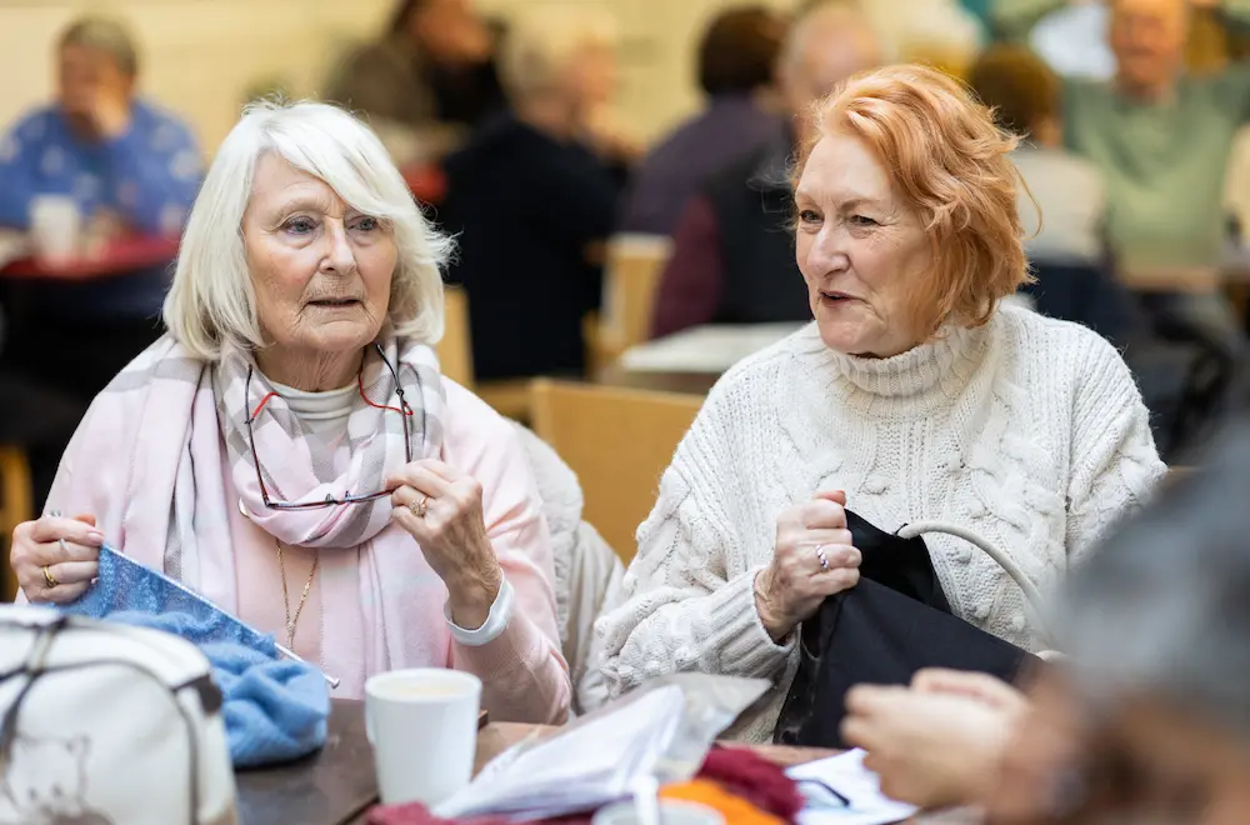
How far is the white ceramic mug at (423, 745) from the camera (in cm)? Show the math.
Edge pixels: (426, 668), (426, 806)
Physical size ≈ 13.1 cm
Size in the image = 806 − 668 = 138 px
Focal length ≈ 1580 px
Distance = focal length × physical size ÷ size in the image = 1580 × 13.1 ÷ 138 = 150.0 cm
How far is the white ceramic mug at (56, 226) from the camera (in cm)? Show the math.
Edge pixels: (55, 194), (55, 266)
Physical size ≈ 22.8 cm
Size in the image = 266 − 194 = 72 px
Distance = focal length × physical size ÷ size in the image = 1580 × 22.8 ÷ 72 = 500.3 cm
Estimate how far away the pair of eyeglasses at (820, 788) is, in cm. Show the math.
Edge pixels: (795, 781), (850, 806)
Physical size ≈ 5.8 cm
Size in the image = √((850 − 795)² + (806 − 781)²) = 60 px
Distance = focal length × physical size ÷ size in the image = 1580 × 5.8 ÷ 60 = 152.7 cm
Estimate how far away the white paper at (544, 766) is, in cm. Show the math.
Edge pixels: (433, 810), (684, 708)
Physical size ≈ 25.2 cm
Size in the image = √((684 − 433)² + (810 − 708)²) = 271 px
Distance = focal length × physical size ÷ size in the image = 1580 × 25.2 ÷ 271 = 146.9 cm
